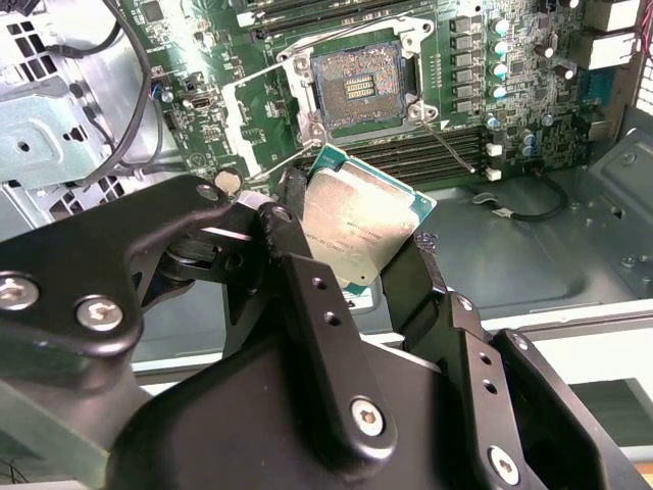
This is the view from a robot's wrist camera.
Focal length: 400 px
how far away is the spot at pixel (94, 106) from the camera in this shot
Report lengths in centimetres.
Roughly 29.8 cm
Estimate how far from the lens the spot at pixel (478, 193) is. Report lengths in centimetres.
Roughly 31.2 cm
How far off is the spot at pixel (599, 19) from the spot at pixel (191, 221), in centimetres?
Roughly 26.9 cm
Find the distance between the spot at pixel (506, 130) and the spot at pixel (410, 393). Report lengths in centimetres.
Roughly 26.6 cm
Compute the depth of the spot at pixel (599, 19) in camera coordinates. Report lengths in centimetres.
Roughly 23.5 cm
